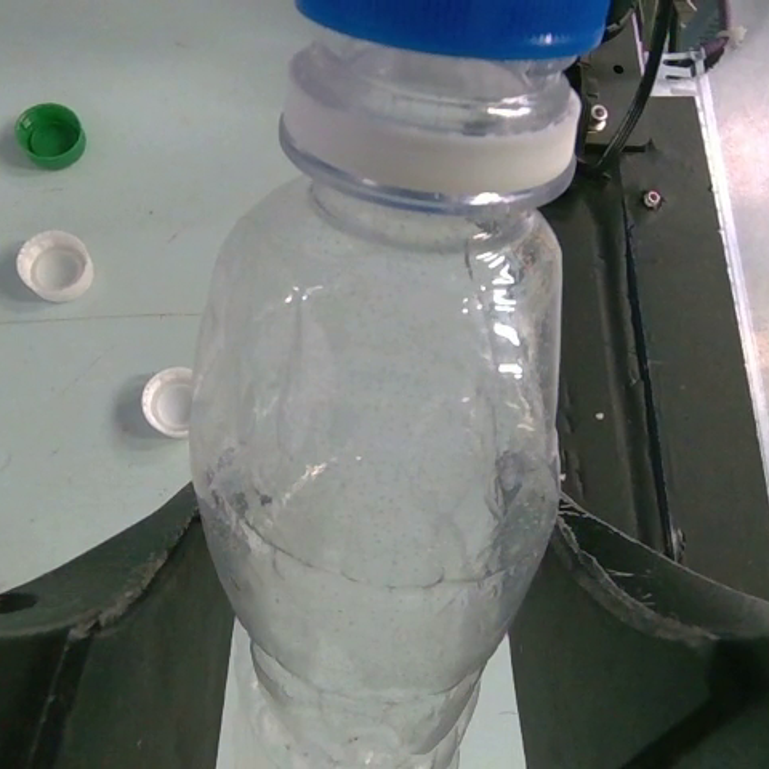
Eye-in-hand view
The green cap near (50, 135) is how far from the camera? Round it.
0.34 m

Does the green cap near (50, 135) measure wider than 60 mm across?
no

